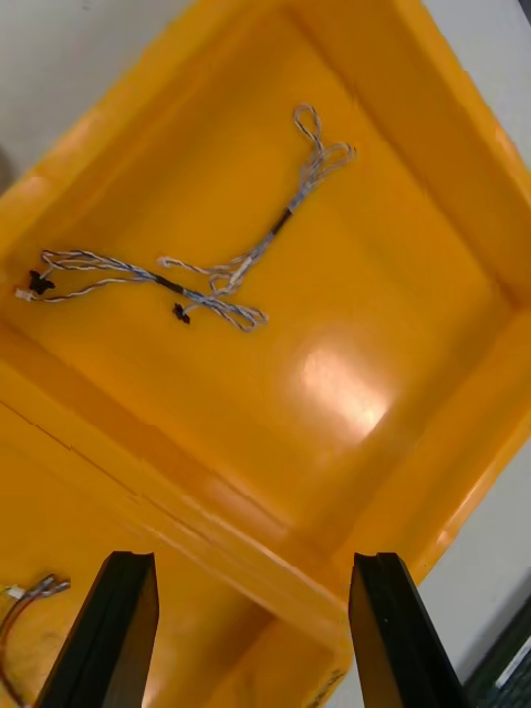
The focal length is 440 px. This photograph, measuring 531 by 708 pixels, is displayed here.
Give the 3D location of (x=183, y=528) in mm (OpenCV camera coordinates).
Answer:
(-41, 97, 242)

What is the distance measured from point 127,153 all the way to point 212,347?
0.131 m

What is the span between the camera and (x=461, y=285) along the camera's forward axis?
0.357 metres

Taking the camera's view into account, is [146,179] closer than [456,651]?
Yes

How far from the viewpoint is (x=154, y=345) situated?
0.931 ft

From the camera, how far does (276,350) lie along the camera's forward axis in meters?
0.311

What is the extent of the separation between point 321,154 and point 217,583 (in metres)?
0.319

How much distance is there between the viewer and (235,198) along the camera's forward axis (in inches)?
11.28

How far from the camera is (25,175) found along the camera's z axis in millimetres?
193

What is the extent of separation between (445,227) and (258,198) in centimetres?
15.6

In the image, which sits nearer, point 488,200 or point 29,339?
point 29,339

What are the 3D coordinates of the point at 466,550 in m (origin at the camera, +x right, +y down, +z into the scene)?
(0.198, 0.185, 0.407)

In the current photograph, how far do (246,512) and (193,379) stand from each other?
0.334 feet

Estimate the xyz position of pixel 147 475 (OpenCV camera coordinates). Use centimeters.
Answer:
(-5.8, 6.5, 23.2)

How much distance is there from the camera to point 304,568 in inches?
11.21

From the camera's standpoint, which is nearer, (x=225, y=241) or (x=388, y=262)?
(x=225, y=241)

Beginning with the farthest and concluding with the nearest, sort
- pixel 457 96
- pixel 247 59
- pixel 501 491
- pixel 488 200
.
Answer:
pixel 501 491 > pixel 488 200 > pixel 247 59 > pixel 457 96

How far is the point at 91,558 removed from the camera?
291mm

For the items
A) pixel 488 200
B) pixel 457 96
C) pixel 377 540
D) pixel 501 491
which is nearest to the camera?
pixel 457 96

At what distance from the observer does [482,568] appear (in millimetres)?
417

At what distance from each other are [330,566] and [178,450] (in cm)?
15.3

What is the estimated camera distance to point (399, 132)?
304 millimetres

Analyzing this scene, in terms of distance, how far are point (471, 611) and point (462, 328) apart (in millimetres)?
281
